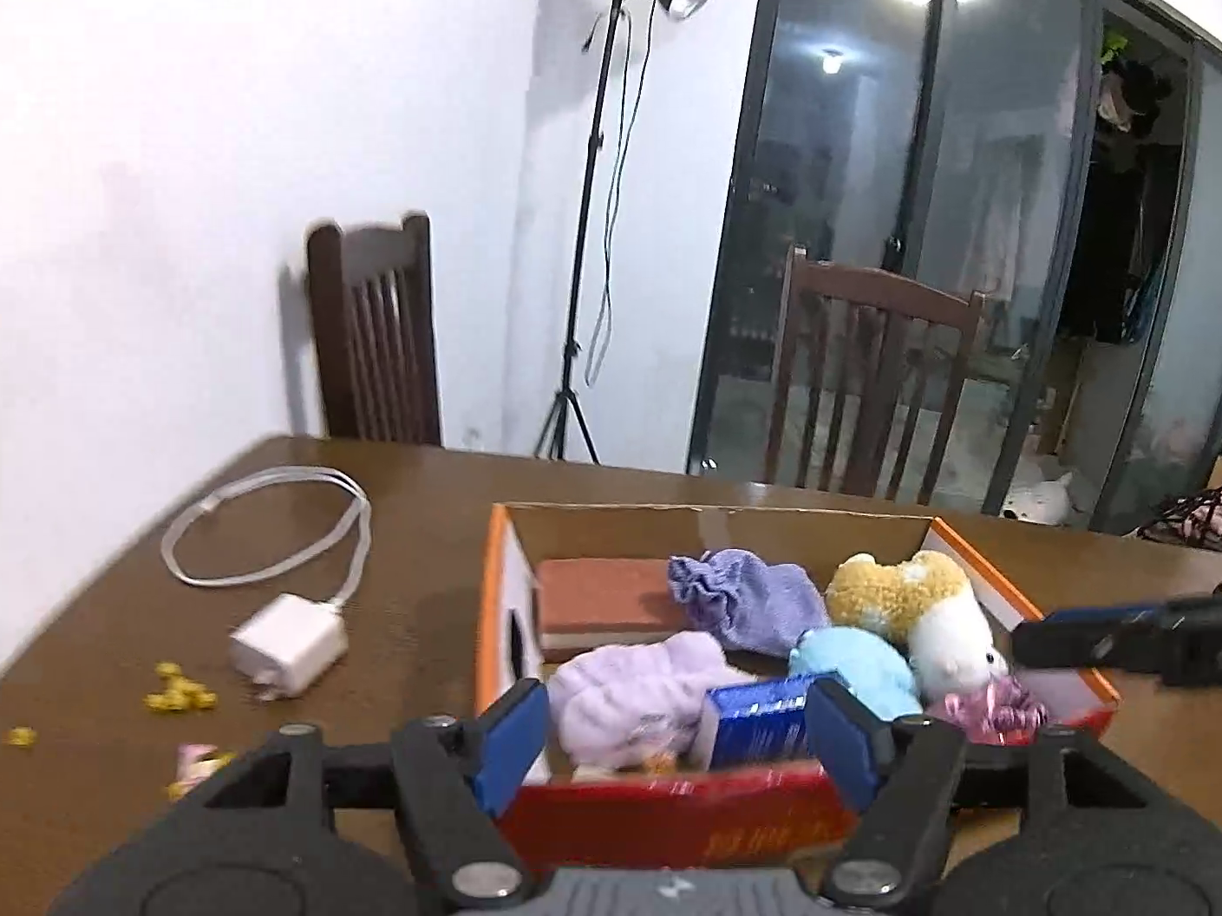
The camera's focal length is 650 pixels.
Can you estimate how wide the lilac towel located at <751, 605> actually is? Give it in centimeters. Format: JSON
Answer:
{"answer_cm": 6.0}
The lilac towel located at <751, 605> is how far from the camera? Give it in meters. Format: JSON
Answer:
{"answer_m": 0.388}
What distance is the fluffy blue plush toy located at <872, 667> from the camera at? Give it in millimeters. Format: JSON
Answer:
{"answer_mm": 352}
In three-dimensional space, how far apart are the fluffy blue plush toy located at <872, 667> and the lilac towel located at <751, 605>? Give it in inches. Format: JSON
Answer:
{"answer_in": 3.2}
